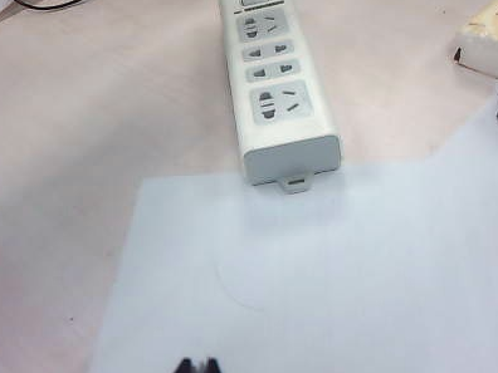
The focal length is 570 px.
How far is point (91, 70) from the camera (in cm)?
45.9
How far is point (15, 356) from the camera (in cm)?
28.3
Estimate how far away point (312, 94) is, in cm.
33.6
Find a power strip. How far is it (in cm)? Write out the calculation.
Pixel: (287, 132)
Edges: (232, 93), (316, 76)
Apparent span = √((316 − 232)² + (93 − 76)²) = 86 px
True span ≈ 5.2 cm
Depth = focal length × true span / apparent span = 570 × 5.2 / 86 = 34.5 cm
